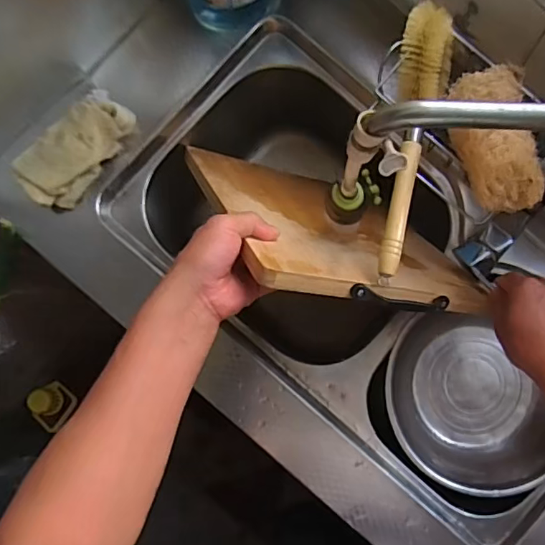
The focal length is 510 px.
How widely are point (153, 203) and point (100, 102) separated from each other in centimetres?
13.4

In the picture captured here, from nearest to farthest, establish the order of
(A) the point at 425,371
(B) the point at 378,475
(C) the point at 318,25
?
(B) the point at 378,475 < (A) the point at 425,371 < (C) the point at 318,25

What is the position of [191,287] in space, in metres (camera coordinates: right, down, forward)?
(-0.063, 0.017, 0.457)

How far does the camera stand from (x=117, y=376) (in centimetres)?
42.0

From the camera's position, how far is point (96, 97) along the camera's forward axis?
0.741 metres

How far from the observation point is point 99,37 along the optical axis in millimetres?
735

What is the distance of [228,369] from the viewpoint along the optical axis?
33.07 inches

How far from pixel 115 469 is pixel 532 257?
0.592 m

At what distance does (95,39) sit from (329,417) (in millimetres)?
561

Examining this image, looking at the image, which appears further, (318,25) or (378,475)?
(318,25)

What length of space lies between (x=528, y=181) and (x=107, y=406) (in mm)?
394

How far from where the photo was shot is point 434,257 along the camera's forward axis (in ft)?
2.070

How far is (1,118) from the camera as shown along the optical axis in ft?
2.372

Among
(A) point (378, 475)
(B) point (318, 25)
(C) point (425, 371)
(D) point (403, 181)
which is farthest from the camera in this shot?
(B) point (318, 25)

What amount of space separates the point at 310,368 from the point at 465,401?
0.257 metres

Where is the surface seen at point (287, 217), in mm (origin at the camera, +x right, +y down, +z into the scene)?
(24, -57, 596)

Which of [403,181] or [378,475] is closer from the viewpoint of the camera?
[403,181]

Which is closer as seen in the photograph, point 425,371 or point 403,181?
point 403,181

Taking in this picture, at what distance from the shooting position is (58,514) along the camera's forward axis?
0.372 meters

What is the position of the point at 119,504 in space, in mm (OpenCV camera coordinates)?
(-112, 179, 391)

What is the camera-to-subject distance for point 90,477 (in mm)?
386

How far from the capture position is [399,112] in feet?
1.250

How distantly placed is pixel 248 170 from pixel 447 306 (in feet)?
1.213
